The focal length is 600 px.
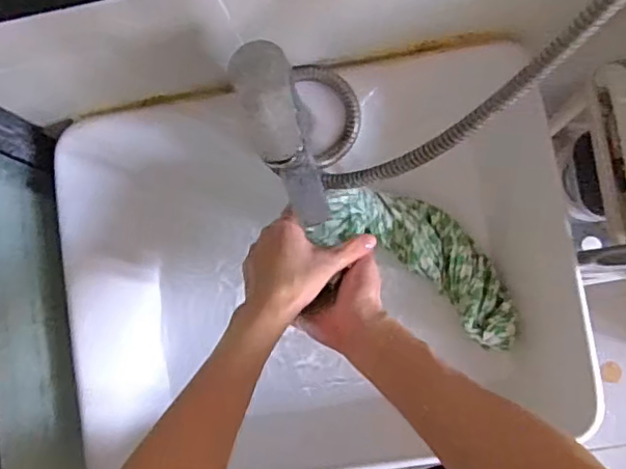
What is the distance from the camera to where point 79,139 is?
56.3 centimetres

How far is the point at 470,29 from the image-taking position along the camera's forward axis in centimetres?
51.5

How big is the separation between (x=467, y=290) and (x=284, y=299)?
20.5 cm

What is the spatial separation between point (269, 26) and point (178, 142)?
19.6 cm

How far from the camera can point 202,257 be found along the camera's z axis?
63.6cm

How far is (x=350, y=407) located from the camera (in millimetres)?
586

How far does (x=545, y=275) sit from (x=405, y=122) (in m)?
0.190

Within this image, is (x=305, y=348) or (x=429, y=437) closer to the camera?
(x=429, y=437)

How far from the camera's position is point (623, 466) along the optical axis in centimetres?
113.5

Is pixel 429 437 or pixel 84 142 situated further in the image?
pixel 84 142

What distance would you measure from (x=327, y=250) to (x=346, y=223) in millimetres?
37

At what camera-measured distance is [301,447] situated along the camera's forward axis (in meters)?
0.588

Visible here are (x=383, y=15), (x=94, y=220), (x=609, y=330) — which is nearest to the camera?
(x=383, y=15)

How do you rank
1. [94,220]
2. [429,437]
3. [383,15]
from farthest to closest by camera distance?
[94,220], [383,15], [429,437]

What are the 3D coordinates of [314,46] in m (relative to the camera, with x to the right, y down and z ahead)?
(0.001, -0.155, 0.497)

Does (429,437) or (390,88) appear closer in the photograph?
(429,437)

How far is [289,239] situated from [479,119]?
0.171 m

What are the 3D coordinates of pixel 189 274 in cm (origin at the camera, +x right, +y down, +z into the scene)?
(-12.9, 4.2, 63.3)

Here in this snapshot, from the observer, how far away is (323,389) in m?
0.602

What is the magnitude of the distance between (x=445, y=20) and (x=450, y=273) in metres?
0.230

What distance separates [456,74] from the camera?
0.549 m

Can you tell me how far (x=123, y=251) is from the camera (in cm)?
60.5

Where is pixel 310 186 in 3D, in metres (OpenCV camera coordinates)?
(-0.002, -0.037, 0.460)
